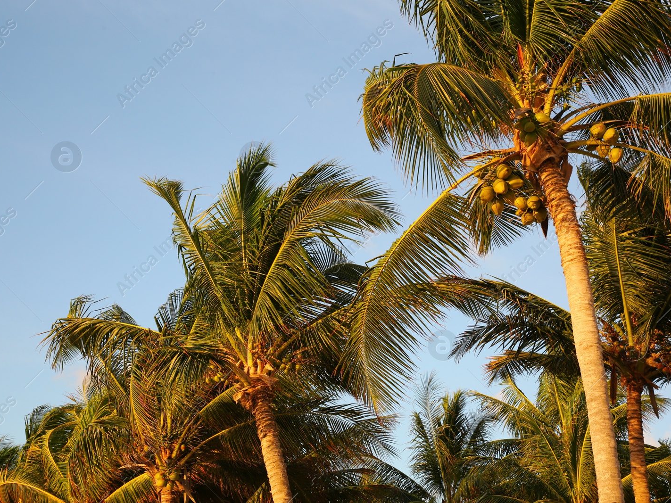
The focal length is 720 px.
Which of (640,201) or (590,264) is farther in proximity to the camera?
(590,264)

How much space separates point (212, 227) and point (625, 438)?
46.6ft

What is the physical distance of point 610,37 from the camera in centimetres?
689

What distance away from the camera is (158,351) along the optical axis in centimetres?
974

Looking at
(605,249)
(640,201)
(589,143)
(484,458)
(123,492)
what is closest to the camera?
(589,143)

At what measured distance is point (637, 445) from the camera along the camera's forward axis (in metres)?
10.5

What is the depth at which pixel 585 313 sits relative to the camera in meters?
6.35

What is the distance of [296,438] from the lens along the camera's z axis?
12.5 m

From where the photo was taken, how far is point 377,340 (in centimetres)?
754

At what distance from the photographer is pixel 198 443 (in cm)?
1333

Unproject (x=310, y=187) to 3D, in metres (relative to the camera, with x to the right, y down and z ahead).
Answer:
(-0.38, -0.99, 11.13)

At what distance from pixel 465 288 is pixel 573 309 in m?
2.73

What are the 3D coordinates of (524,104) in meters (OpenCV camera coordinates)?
(1.87, -1.46, 7.07)

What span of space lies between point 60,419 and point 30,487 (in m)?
3.66

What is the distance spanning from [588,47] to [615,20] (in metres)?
0.35

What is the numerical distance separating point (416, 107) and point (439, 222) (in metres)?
1.31

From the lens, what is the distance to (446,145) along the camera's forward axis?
6.37m

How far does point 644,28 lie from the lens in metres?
6.91

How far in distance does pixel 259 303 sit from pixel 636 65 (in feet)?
18.1

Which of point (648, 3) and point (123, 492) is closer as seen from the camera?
point (648, 3)

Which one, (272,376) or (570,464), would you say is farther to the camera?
(570,464)

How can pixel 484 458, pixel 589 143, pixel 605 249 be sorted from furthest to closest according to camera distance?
pixel 484 458 → pixel 605 249 → pixel 589 143

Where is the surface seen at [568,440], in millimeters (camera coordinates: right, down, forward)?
(5105, 4144, 15599)
